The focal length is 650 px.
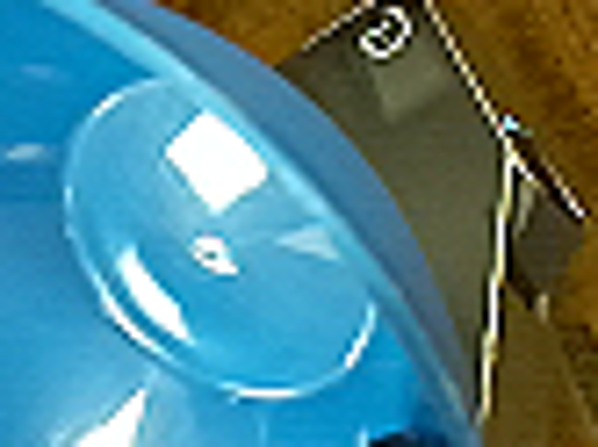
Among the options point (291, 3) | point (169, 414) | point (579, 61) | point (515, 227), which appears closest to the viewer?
point (169, 414)

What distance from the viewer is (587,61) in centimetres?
84.0

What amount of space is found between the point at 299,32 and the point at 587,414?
711 mm

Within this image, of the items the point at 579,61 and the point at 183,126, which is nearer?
the point at 183,126

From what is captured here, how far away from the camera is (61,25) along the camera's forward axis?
5.84 inches

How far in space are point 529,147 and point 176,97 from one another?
0.54 meters

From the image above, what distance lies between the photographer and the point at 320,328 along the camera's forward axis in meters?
0.19

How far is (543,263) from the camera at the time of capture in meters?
0.63

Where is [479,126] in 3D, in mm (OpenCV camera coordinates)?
(170, -92, 603)

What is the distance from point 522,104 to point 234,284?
0.78 m

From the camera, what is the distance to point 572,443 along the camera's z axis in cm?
82.8

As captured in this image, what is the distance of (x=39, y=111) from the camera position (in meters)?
0.18

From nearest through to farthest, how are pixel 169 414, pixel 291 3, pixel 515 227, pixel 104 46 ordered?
1. pixel 104 46
2. pixel 169 414
3. pixel 515 227
4. pixel 291 3

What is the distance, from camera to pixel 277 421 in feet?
0.65

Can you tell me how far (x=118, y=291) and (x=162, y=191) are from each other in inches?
1.53

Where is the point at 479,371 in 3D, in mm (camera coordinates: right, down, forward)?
(154, 126, 560)

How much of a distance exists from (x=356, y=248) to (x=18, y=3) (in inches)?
3.75

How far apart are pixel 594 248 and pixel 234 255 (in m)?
0.74

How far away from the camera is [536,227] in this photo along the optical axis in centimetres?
60.2

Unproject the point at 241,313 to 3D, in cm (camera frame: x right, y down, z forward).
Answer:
(-1.7, 2.7, 20.1)

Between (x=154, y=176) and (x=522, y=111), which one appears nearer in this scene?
(x=154, y=176)

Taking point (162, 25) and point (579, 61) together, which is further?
point (579, 61)

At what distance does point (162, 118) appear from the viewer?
186 millimetres
